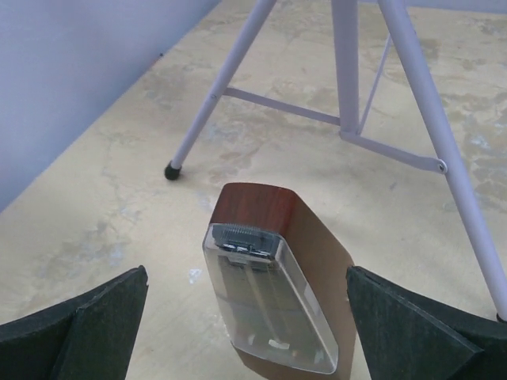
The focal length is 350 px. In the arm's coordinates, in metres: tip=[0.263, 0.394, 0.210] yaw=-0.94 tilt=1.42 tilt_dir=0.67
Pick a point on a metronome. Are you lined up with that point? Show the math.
Metronome: pixel (279, 261)
Spot straight below the gripper: (277, 325)
Gap right in the image ≈ 0.014 m
Gap up in the image ≈ 0.007 m
Image right, in the arm's axes = (cos(yaw), sin(yaw)) = (cos(-0.94), sin(-0.94)) = (0.590, -0.808)
Image up, in the arm's axes = (-sin(yaw), cos(yaw)) = (0.808, 0.590)
Move = gap right × image right + gap up × image up = 0.014 × (0.590, -0.808) + 0.007 × (0.808, 0.590) = (0.014, -0.007) m
New position = tip + move = (0.263, 0.394) + (0.014, -0.007) = (0.277, 0.387) m
Length of the move = √(0.014² + (-0.007)²) = 0.016 m
Lined up (within 0.02 m)? 0.016 < 0.02, so yes
